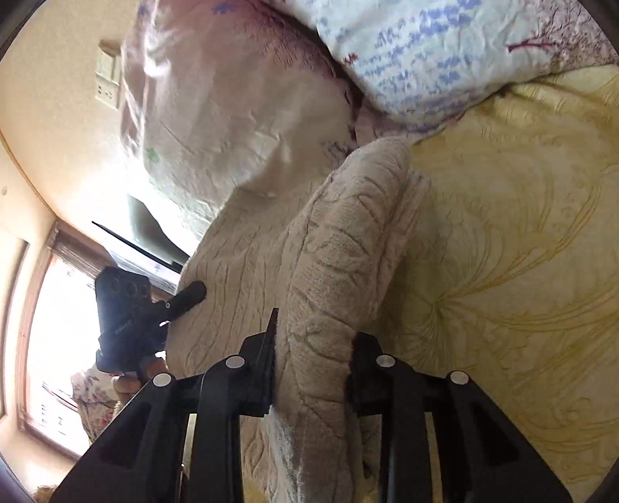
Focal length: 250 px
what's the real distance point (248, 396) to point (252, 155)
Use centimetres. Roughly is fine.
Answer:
approx. 24 centimetres
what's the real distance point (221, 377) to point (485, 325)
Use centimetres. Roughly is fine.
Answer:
approx. 12 centimetres
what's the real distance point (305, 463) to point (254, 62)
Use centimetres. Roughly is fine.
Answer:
approx. 28 centimetres
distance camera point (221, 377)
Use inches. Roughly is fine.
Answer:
approx. 3 inches
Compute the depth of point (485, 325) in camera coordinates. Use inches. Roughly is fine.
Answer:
approx. 4 inches
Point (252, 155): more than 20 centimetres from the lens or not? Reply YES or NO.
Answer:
YES
